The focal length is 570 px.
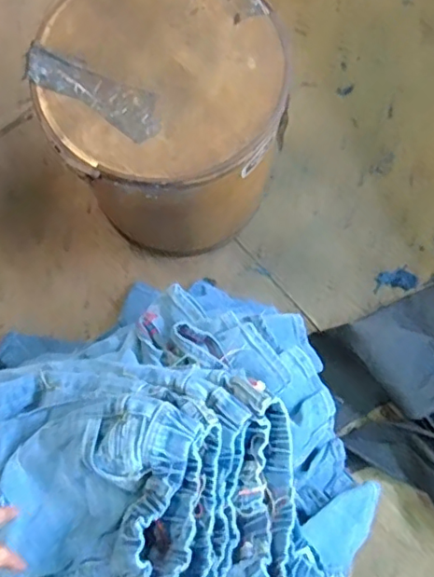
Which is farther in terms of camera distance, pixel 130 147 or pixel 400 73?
pixel 400 73

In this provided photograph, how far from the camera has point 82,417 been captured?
60.2 cm

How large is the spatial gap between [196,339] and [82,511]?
0.23 m

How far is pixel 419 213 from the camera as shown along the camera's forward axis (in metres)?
1.14

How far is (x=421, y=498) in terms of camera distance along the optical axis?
3.355ft

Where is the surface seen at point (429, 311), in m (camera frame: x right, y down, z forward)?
(0.405, 0.043, 1.071)

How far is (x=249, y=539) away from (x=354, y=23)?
3.514 ft

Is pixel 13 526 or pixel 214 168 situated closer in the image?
pixel 13 526

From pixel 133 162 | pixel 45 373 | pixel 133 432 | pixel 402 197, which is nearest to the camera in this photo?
pixel 133 432

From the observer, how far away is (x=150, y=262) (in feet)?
3.72

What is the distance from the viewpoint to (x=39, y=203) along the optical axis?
1130mm

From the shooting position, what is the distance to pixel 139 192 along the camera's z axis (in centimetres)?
78.3

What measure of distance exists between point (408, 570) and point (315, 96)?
923mm

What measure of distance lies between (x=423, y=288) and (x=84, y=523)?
2.504ft

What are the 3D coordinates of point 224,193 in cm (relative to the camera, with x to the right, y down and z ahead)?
(1.2, -14.7, 85.8)

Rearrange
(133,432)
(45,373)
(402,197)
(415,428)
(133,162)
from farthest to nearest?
1. (402,197)
2. (415,428)
3. (133,162)
4. (45,373)
5. (133,432)

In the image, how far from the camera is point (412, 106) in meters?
1.18

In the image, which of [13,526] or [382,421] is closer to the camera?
[13,526]

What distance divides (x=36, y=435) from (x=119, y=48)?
0.52 m

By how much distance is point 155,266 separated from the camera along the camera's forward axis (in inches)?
44.64

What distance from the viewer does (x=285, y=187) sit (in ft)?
3.74

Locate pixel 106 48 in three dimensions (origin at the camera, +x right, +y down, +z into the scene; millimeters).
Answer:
(-154, -338, 775)

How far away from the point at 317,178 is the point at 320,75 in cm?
24.4
